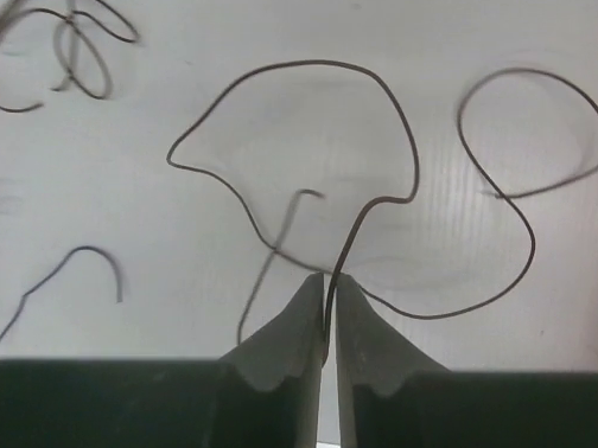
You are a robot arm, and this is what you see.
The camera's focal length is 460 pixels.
I need the actual distance from the point at <263, 106> to the point at <462, 318>, not the on-screen one. Report lengths in centimeters.
17.1
What is the distance between the point at <278, 304> and the point at <246, 290>, measured point to point in centimeters?
2.1
Length of the straight line joining the point at <53, 170> and the point at <561, 330> in centimeters?
32.4
Let me know whether the point at <278, 304> is farther from the camera than 20 cm.
yep
depth from camera for the point at <263, 106>
Report lengths in centimeters.
27.4
Give me the depth of the point at <246, 290>. Report lengths in centimeters.
28.8
What's the depth to the point at <462, 318> in centimeters?
26.5
